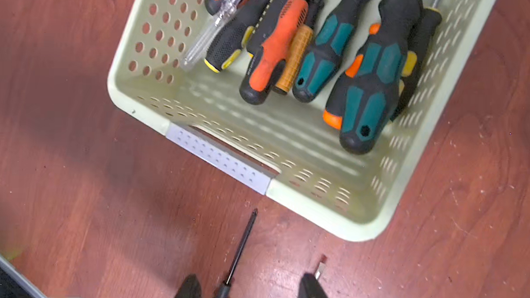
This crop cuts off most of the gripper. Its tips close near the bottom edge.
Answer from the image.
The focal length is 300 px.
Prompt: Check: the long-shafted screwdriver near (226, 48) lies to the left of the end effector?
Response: yep

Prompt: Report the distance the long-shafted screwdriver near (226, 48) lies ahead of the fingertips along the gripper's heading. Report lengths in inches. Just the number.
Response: 7.9

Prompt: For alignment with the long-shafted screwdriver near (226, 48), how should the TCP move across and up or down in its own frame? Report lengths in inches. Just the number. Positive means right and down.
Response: (-1.1, -1.1)

